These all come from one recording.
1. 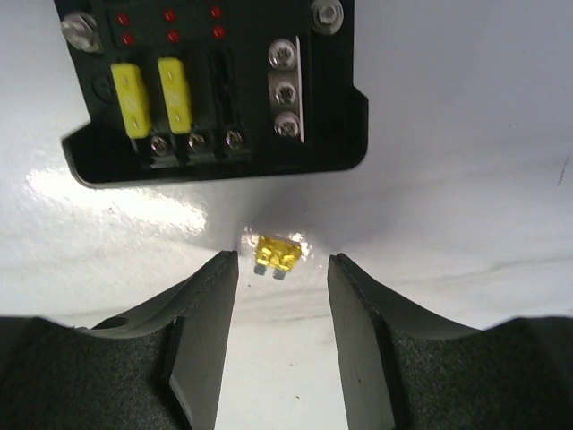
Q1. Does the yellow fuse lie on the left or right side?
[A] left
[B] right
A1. A

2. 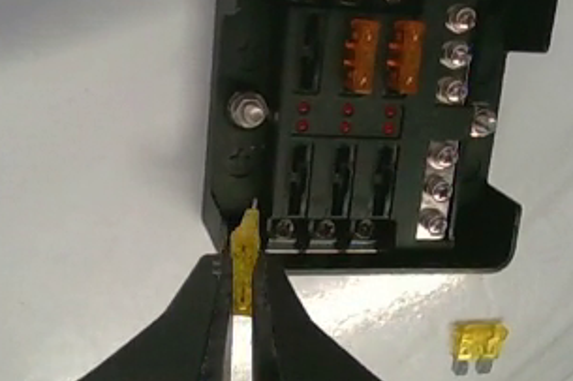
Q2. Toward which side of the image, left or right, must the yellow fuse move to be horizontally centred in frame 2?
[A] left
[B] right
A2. A

